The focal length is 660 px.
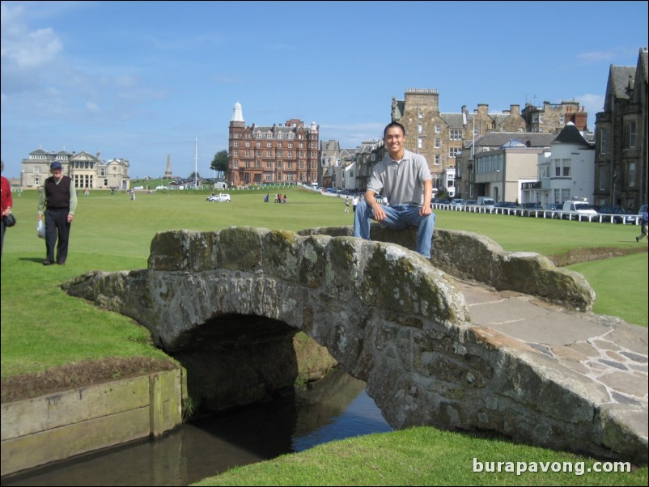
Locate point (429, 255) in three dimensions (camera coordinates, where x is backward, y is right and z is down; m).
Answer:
(-9.65, 1.54, 0.17)

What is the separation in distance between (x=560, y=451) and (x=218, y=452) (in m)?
7.49

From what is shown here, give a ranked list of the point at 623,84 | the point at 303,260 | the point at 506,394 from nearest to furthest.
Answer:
the point at 506,394 → the point at 303,260 → the point at 623,84

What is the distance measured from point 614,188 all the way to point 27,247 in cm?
5955

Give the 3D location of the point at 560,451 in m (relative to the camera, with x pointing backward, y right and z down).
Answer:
(-6.21, 2.22, 1.96)

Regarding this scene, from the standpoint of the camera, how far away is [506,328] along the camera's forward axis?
25.5 feet

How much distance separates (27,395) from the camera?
852 centimetres

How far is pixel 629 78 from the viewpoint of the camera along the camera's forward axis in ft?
219

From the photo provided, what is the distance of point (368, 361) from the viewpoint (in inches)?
355

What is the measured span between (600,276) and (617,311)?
14.0 ft

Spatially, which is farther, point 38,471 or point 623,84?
point 623,84

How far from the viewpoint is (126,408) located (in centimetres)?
1111

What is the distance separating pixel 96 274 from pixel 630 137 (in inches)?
2418

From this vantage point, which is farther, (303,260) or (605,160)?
(605,160)

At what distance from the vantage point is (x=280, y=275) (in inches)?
413

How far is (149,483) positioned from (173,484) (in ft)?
1.23

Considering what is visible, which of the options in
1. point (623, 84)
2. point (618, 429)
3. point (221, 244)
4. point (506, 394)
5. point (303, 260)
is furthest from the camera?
point (623, 84)

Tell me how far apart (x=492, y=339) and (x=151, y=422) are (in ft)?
23.1

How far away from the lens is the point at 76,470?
9.55m

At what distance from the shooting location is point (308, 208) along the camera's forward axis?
6844cm

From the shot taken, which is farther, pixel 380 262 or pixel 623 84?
pixel 623 84

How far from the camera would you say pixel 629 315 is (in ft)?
31.9

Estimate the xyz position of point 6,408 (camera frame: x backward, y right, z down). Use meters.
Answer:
(-5.94, -2.87, 1.49)
